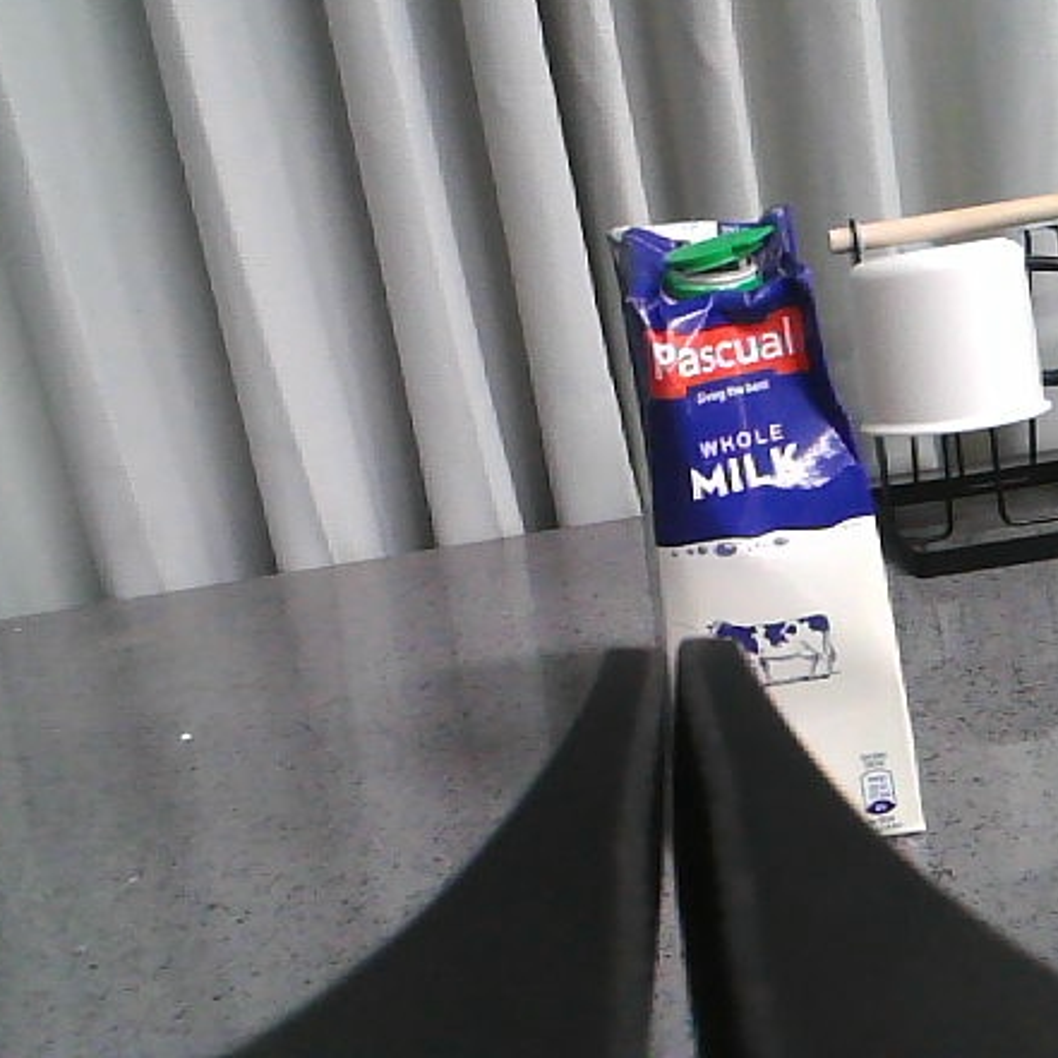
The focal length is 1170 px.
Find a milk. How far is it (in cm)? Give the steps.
Pixel: (764, 509)
Endpoints: (655, 550), (875, 512)
Apparent span = √((875 − 655)² + (550 − 512)²) = 223 px
Physical span ≈ 6.6 cm
Distance = focal length × physical span / apparent span = 1170 × 6.6 / 223 = 34.6 cm
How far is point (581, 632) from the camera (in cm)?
58.8
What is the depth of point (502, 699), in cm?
52.0
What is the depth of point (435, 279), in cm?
74.1
